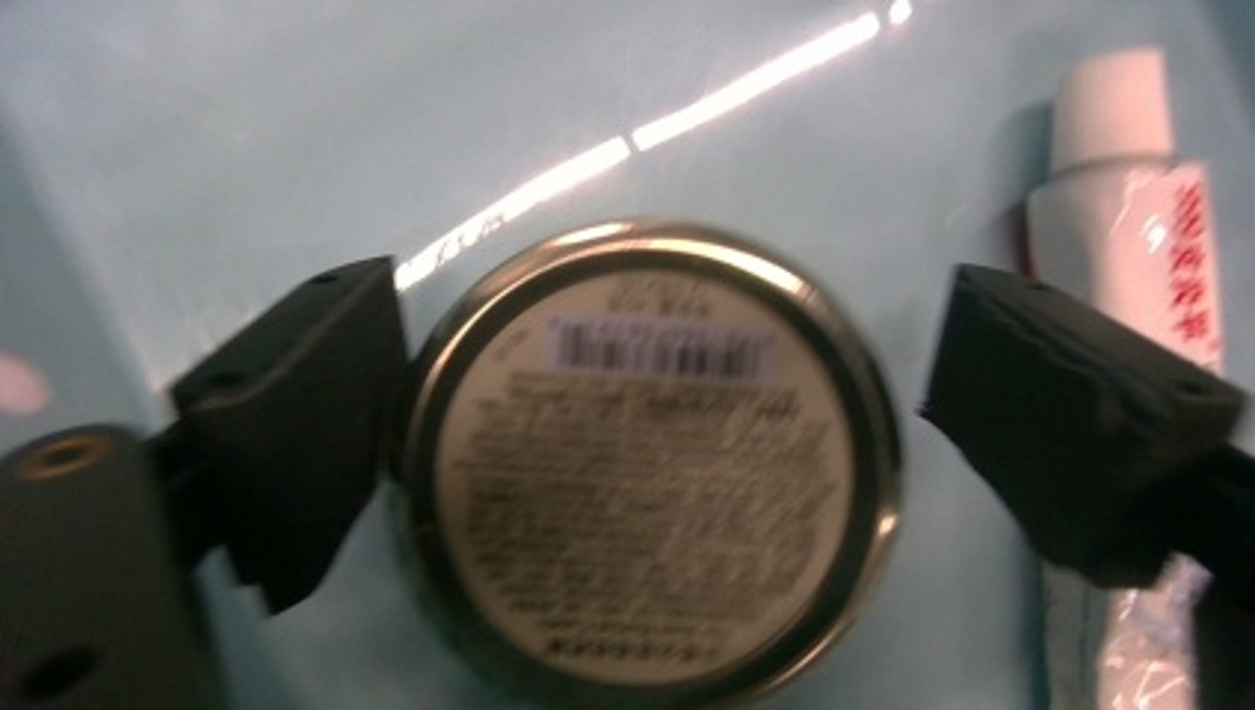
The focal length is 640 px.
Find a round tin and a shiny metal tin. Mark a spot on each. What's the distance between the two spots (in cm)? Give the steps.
Round tin: pixel (646, 462), depth ~ 8.6 cm
Shiny metal tin: pixel (617, 247), depth ~ 8.5 cm
Offset across the image ~ 2.9 cm
Depth offset = 8.6 - 8.5 = 0.1 cm
Straight-line distance = sqrt(offset across the image**2 + depth offset**2) = sqrt(2.9**2 + 0.1**2) = 2.9 cm
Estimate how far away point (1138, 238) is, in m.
0.09
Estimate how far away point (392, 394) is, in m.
0.09
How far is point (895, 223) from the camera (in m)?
0.11
